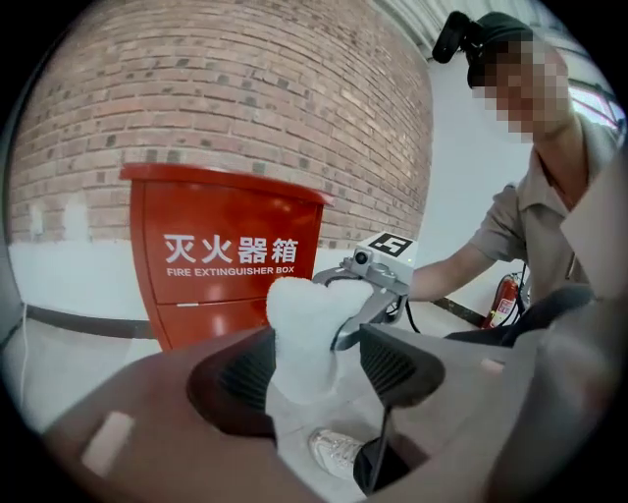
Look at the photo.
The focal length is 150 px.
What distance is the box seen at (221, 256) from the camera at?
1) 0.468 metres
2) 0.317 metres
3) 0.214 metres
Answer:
3) 0.214 metres
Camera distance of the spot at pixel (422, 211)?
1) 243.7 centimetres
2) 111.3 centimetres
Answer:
2) 111.3 centimetres
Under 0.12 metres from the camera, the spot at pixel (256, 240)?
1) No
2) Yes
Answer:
1) No
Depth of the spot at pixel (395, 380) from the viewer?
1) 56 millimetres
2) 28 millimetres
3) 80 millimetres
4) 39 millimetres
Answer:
1) 56 millimetres
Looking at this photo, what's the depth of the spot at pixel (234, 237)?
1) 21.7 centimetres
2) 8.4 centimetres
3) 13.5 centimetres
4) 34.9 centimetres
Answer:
1) 21.7 centimetres
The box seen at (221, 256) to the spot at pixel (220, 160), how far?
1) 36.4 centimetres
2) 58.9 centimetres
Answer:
1) 36.4 centimetres
